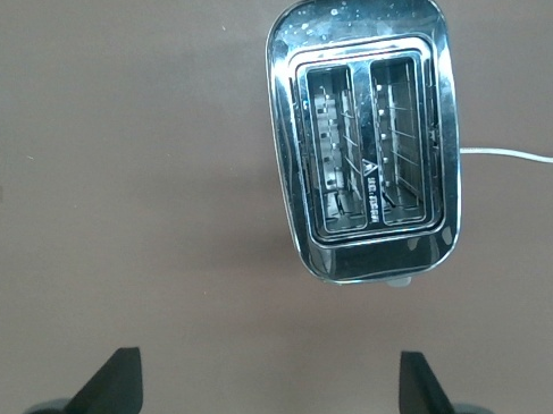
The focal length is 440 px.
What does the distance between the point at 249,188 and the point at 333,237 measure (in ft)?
0.669

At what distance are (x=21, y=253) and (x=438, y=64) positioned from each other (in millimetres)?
562

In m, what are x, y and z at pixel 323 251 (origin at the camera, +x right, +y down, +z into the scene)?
(0.042, 0.039, 0.390)

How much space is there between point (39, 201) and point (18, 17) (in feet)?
0.731

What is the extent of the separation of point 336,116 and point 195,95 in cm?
22.1

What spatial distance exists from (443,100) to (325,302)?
33.5 centimetres

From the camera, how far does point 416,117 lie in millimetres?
367

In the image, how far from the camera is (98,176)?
22.51 inches

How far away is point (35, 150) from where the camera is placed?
1.862 ft

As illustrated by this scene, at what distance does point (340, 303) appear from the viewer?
1.960ft

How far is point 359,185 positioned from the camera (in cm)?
38.1

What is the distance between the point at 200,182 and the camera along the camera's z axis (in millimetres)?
567

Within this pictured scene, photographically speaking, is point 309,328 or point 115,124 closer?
point 115,124

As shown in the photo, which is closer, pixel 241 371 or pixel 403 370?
pixel 403 370

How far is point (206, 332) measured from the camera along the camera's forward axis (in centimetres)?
61.7

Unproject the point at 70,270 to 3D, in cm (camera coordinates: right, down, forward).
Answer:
(-27.4, 8.5, 60.3)

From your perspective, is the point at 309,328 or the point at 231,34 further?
the point at 309,328

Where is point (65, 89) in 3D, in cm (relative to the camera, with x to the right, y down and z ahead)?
(-25.7, -14.4, 54.8)

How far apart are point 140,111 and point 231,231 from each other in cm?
18.8

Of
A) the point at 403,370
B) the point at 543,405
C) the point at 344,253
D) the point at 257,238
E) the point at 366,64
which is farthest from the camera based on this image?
the point at 543,405

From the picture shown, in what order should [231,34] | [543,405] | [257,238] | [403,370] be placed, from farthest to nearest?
[543,405]
[257,238]
[231,34]
[403,370]

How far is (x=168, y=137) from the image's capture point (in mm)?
556

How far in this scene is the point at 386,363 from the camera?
2.019 feet
